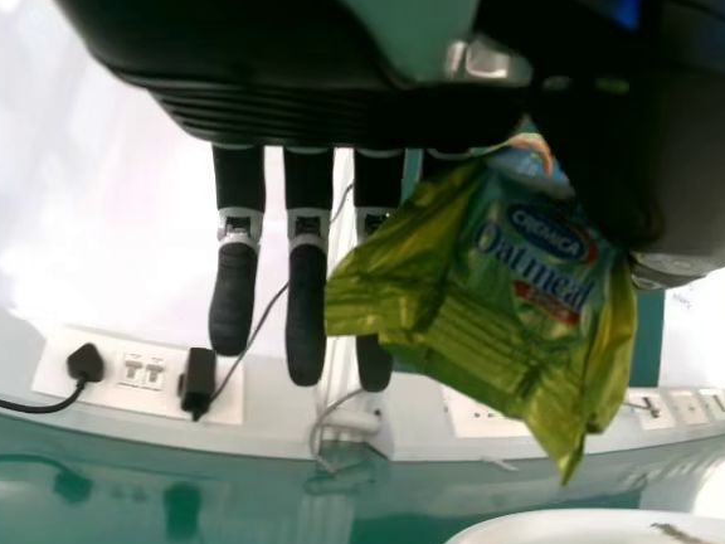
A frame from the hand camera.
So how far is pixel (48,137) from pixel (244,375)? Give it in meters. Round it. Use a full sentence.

Pixel (48,137) and pixel (244,375) sit about 0.33 m from each other.

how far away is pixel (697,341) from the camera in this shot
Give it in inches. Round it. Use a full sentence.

In this image, the depth of pixel (697,341) is roughly 30 in.

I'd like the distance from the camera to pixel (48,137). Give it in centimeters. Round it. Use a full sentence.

Seen from the camera, pixel (48,137) lies at a depth of 46 cm.

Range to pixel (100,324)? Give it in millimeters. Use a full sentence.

Relative to the camera, pixel (100,324) sits at a depth of 444 mm.

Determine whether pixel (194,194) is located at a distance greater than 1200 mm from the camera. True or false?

false

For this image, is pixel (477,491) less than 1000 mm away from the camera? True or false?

true

